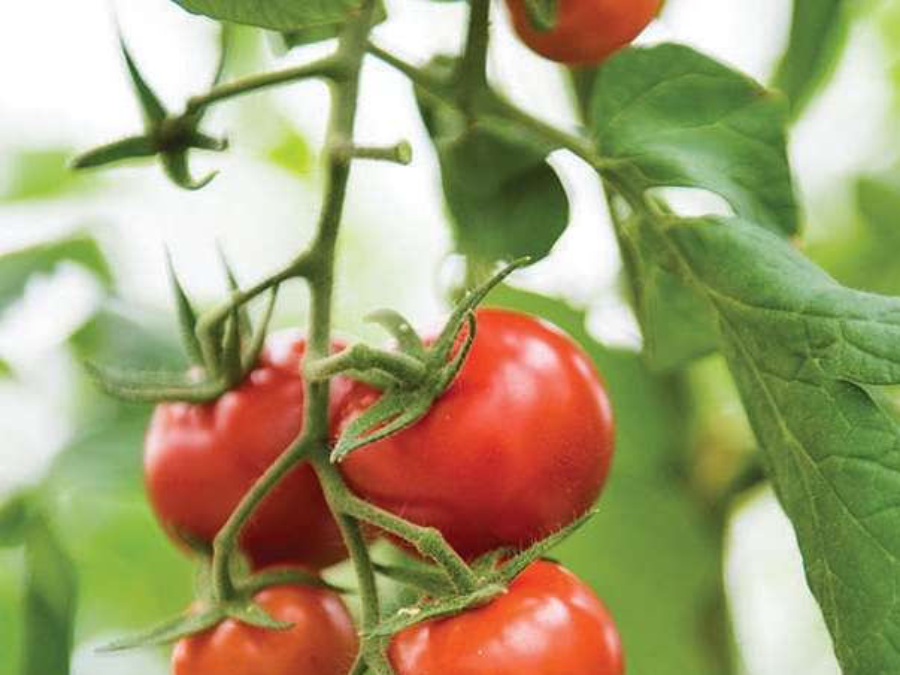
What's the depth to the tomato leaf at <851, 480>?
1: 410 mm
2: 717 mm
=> 1
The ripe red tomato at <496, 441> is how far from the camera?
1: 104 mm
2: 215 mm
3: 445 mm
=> 3
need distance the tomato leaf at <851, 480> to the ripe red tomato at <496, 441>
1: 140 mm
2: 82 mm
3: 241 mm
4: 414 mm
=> 2
